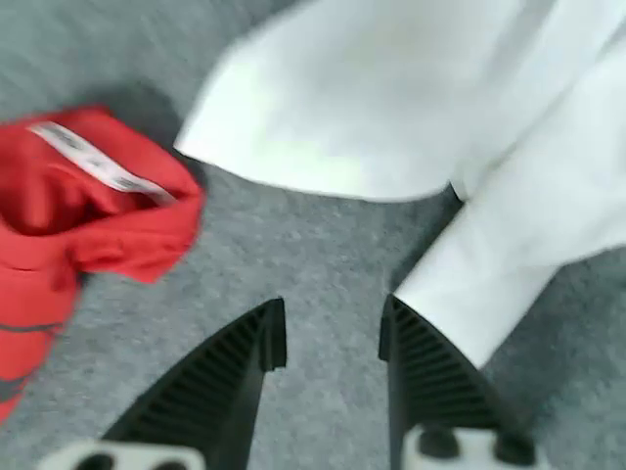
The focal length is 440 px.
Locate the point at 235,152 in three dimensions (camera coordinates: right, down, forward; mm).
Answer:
(-40, -44, 233)

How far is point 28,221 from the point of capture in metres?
0.191

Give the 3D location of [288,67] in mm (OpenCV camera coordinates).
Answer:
(-12, -85, 223)

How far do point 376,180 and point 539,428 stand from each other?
167mm

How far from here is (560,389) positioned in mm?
243

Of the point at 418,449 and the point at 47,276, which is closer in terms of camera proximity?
the point at 418,449

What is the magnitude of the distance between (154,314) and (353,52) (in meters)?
0.180

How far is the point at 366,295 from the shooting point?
243 mm

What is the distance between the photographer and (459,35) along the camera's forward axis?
212 mm

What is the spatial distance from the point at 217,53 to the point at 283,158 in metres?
0.062

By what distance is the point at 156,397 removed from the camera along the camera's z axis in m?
0.090

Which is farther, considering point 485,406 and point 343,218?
point 343,218

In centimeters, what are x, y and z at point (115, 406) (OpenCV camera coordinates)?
(-12.0, 10.5, 27.3)

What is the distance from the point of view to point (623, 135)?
0.701ft

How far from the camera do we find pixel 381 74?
219mm

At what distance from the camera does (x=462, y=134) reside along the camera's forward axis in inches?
8.70

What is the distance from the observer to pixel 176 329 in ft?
0.844

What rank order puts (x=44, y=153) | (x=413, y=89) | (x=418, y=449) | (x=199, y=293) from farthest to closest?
(x=199, y=293)
(x=413, y=89)
(x=44, y=153)
(x=418, y=449)

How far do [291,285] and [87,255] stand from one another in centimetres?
10.4

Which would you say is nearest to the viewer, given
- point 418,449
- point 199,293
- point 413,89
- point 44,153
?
point 418,449

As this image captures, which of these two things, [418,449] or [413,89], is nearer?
[418,449]

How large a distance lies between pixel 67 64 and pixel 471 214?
0.740 ft

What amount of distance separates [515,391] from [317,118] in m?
0.184
